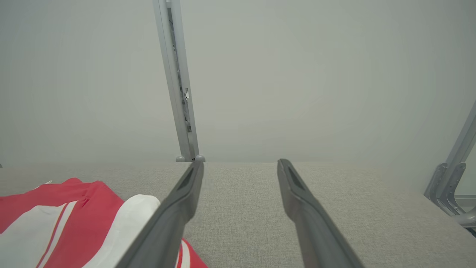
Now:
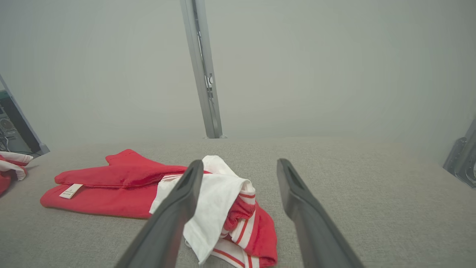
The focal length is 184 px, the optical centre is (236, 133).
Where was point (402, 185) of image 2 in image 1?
[398, 233]
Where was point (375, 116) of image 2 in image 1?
[358, 138]
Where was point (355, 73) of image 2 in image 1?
[338, 94]
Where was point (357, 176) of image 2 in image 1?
[346, 221]
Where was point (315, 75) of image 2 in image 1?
[297, 94]
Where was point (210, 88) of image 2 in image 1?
[186, 102]
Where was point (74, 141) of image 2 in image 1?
[30, 156]
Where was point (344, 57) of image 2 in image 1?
[327, 77]
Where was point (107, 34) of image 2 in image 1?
[70, 38]
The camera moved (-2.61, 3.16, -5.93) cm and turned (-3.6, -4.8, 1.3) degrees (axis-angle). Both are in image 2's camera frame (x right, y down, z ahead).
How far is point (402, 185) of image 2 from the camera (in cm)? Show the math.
Same point in image 1: (398, 233)
Lens distortion: too large to triangulate
Depth ≈ 28.6 cm
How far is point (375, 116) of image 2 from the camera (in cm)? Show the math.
Same point in image 1: (358, 138)
Lens distortion: small
With the camera's turn undone = (358, 138) rotated by (3.6, 4.8, -1.3) degrees = (382, 123)
Parallax in x = 382 - 375 = 7 px, too small to triangulate
Depth ≈ 68.6 cm
